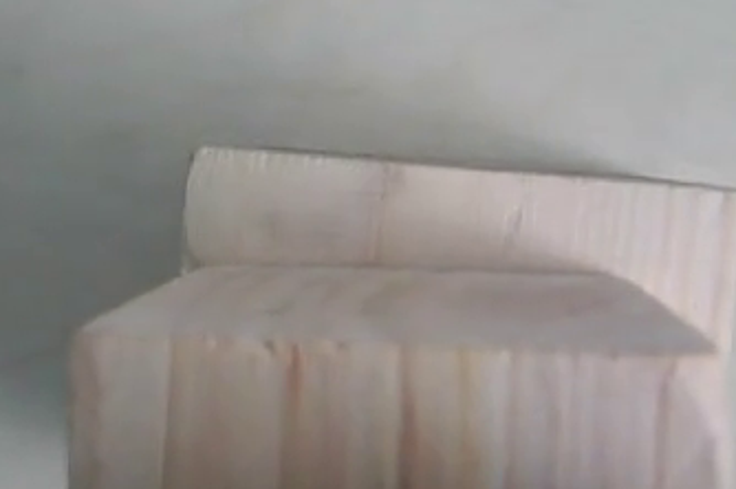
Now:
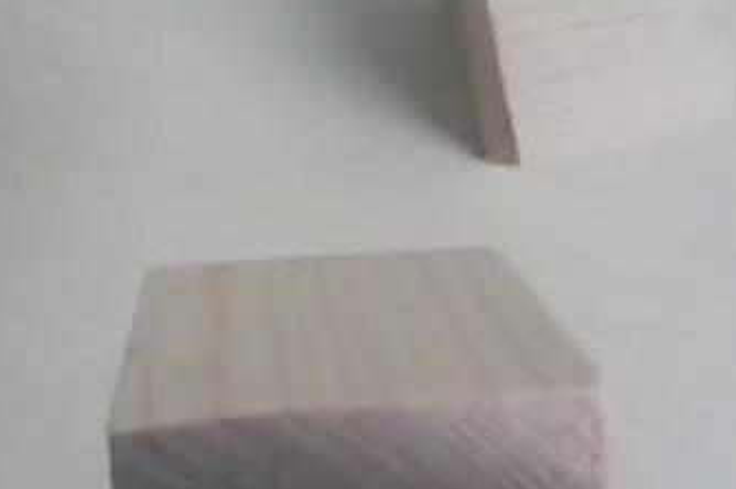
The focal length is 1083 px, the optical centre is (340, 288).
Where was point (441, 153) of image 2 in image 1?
out of view
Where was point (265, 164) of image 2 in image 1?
out of view
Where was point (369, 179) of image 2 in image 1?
out of view
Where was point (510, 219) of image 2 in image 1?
out of view
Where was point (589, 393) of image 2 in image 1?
moved
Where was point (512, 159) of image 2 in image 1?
out of view
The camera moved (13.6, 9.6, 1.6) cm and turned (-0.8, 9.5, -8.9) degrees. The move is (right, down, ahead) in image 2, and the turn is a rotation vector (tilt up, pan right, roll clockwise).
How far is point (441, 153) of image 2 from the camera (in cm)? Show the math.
Same point in image 1: out of view, so can't triangulate
Depth by eye ≈ 23.4 cm
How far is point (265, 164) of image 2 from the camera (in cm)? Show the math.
Same point in image 1: out of view, so can't triangulate
Depth by eye ≈ 23.4 cm
